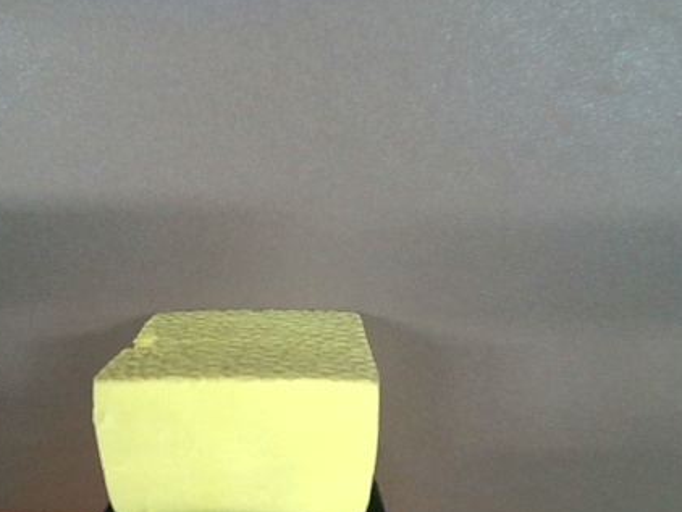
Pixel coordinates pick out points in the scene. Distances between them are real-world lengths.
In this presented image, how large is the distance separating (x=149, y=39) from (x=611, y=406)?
0.549 ft

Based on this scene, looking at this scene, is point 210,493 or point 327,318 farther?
point 327,318

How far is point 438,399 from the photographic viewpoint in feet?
0.609

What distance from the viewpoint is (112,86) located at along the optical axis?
16.6 cm

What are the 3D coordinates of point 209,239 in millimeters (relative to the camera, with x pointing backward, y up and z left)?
(-174, 4, 37)

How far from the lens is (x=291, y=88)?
16.8cm

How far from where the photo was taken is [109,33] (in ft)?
0.535

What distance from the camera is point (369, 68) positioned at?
0.168 metres

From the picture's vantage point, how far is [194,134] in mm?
169

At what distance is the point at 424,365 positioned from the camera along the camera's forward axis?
18.4cm

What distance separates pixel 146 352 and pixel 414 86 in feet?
0.322

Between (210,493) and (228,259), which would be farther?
(228,259)

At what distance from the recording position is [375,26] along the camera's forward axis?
0.167 m

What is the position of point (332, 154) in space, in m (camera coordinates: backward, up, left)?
(-0.172, 0.028, 0.003)

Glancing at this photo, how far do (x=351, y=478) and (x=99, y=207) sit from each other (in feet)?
0.340

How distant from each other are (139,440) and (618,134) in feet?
0.473

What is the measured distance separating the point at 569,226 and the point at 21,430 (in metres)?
0.172

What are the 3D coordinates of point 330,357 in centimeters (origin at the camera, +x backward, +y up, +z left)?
(-13.1, -2.1, 0.2)

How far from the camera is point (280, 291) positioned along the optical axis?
17.7 cm

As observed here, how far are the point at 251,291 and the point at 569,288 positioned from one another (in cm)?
9.0
